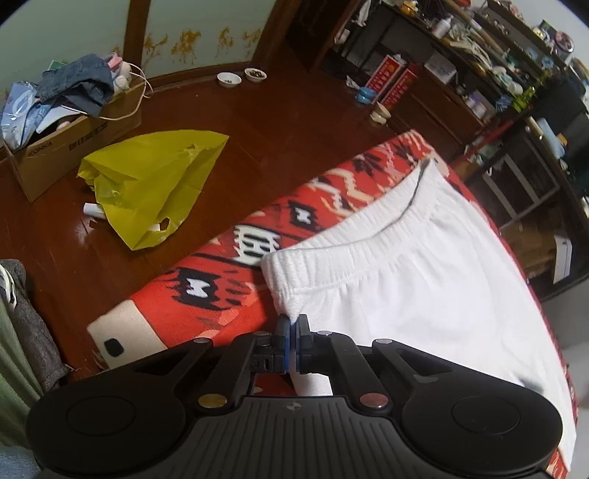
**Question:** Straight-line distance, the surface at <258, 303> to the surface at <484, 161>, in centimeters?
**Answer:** 160.6 centimeters

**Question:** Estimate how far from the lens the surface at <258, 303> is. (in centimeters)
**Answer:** 17.4 centimeters

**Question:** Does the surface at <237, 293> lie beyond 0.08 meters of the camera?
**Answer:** yes

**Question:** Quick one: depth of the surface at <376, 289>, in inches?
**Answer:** 8.2 inches

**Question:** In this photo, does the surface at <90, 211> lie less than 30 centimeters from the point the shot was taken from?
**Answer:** no

